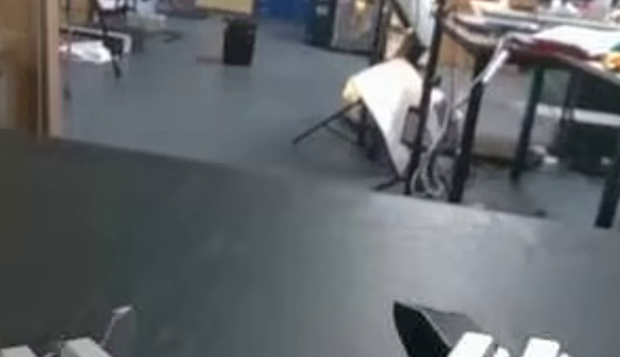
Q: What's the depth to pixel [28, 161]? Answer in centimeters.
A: Roughly 61.2 cm.
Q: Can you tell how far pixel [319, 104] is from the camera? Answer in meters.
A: Pixel [319, 104] sits about 4.376 m away.
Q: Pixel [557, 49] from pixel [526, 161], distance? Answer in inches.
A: Approximately 74.2 in.
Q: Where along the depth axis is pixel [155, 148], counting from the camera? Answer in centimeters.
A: Pixel [155, 148] sits about 318.0 cm away.
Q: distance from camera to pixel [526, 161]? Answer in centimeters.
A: Roughly 365.9 cm.
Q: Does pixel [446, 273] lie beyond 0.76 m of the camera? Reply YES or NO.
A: NO
